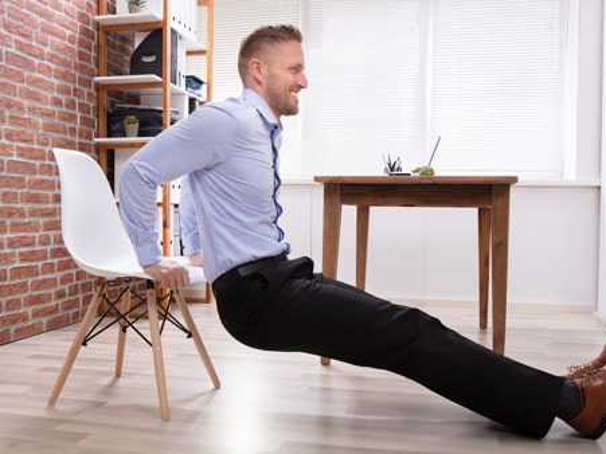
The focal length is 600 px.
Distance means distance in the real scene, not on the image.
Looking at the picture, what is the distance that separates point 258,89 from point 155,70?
193cm

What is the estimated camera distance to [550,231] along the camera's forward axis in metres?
3.71

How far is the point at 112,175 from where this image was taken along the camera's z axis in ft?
11.8

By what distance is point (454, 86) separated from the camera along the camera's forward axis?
3.97m

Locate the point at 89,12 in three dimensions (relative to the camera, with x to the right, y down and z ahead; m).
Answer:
(-1.19, -1.19, 3.39)

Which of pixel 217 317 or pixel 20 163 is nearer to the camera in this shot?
pixel 20 163

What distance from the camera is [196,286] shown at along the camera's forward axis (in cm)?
401

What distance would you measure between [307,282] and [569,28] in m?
3.15

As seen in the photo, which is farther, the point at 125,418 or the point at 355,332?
the point at 125,418

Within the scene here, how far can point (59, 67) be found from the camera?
3120mm

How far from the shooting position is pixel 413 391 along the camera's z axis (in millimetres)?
2062

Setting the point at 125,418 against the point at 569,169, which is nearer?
the point at 125,418

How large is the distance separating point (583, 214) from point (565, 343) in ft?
3.77

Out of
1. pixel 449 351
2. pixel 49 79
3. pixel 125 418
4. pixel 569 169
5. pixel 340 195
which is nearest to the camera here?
pixel 449 351

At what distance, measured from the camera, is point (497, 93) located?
154 inches

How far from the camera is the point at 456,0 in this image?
3.94 meters

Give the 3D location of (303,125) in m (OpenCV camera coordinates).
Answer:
(0.00, -0.71, 4.20)

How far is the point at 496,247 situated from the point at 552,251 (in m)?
1.61

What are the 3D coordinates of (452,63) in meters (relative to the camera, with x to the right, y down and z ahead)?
(0.99, -1.08, 3.97)

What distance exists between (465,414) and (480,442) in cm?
24

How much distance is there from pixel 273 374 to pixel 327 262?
0.48 m

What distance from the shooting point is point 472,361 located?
1483mm

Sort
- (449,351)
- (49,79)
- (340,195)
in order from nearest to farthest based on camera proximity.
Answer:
(449,351)
(340,195)
(49,79)
